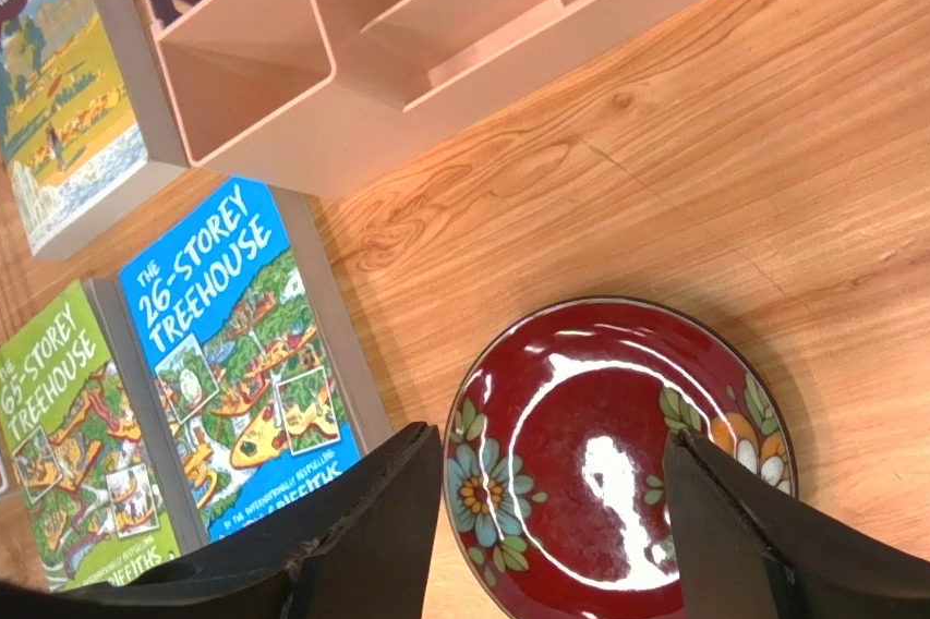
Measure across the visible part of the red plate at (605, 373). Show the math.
True size: about 15.5 cm
Edge pixels: (510, 614), (702, 326)
Apparent size = sqrt((702 - 510)^2 + (614 - 326)^2) = 346 px
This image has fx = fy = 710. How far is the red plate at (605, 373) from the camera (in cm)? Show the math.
Distance = focal length * true size / apparent size = 710 * 15.5 / 346 = 31.8 cm
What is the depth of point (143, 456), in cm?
40.4
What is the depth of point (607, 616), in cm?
30.6
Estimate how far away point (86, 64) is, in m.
0.416
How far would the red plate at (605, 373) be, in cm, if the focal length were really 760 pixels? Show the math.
Distance = focal length * true size / apparent size = 760 * 15.5 / 346 = 34.0 cm
